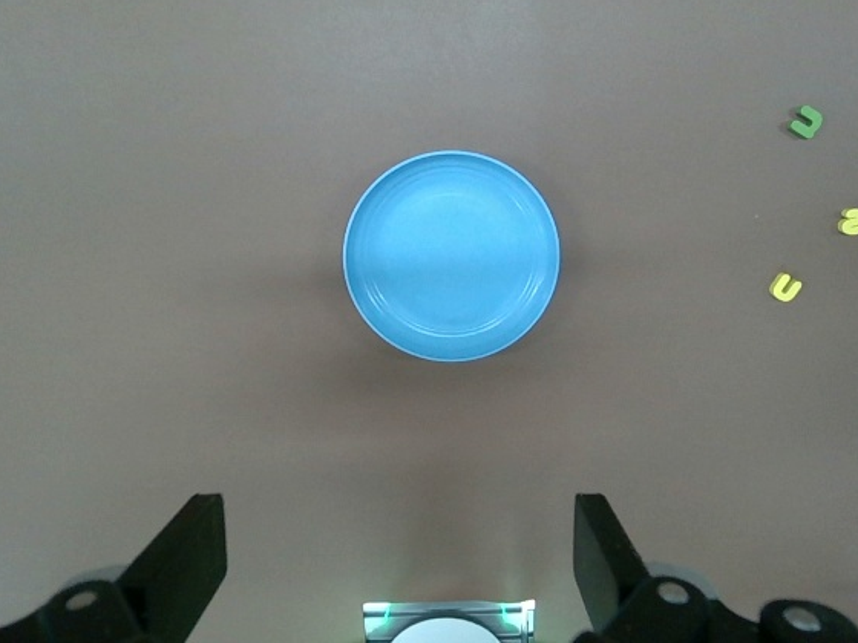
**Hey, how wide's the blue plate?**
19.8 cm

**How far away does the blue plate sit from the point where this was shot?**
55.8 cm

